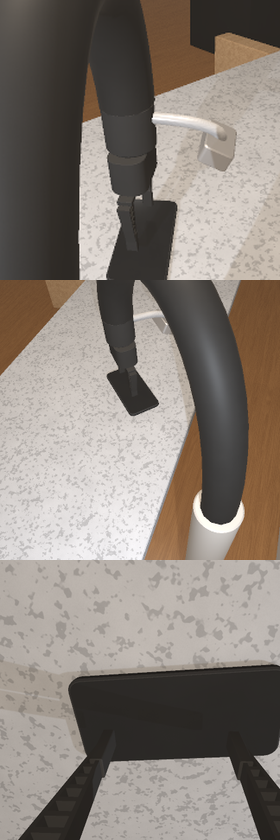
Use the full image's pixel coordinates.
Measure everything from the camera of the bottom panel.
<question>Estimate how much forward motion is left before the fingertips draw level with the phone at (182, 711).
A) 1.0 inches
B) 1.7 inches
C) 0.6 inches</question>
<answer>C) 0.6 inches</answer>
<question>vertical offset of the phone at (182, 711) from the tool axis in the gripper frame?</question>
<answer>0.5 inches up</answer>
